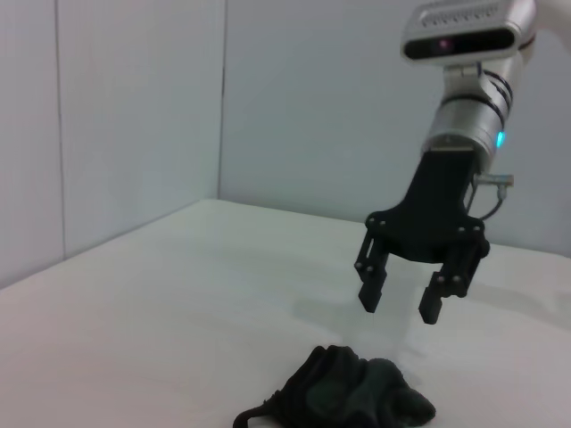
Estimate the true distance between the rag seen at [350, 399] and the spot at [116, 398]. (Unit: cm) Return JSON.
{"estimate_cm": 16.6}
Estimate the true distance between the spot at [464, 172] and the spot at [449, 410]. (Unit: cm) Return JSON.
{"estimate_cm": 18.8}
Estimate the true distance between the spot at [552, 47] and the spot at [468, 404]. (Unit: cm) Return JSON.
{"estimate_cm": 57.0}
